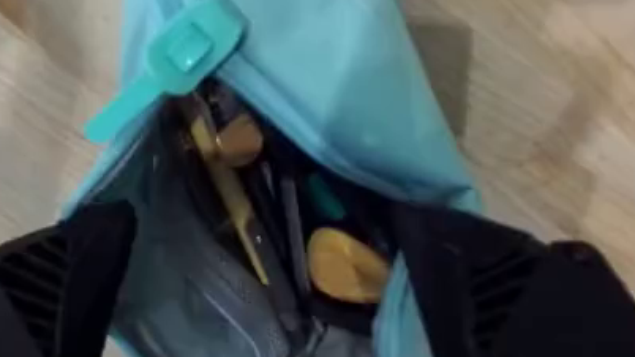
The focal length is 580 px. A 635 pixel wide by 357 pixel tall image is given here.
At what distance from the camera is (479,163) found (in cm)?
25.5

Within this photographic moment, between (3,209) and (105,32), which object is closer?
(105,32)

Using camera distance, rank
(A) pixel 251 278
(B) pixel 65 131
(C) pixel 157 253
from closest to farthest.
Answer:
(C) pixel 157 253, (A) pixel 251 278, (B) pixel 65 131

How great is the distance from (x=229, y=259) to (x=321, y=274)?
1.57 inches

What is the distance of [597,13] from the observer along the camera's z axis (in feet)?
0.758

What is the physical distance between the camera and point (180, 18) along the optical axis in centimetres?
16.3

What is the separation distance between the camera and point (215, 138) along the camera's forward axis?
0.764ft

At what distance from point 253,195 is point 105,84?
91 mm

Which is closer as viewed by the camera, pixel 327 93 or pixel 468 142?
pixel 327 93

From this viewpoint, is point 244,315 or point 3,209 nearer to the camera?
point 244,315

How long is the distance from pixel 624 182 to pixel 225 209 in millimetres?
166

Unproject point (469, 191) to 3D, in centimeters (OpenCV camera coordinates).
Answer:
(5.3, 0.5, 20.8)

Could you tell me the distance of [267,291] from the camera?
0.249 metres

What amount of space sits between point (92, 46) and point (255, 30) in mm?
119

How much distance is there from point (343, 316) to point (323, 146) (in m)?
0.089

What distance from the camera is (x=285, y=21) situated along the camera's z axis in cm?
17.7

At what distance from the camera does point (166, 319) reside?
0.735ft

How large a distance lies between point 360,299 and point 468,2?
5.10 inches

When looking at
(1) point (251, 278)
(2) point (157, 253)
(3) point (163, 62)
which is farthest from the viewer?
(1) point (251, 278)

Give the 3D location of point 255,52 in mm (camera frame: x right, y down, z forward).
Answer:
(-19, -38, 173)

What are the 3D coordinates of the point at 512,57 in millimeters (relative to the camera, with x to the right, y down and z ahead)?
(77, -48, 239)

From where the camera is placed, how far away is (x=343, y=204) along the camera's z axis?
239 millimetres

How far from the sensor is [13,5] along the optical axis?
0.253 metres
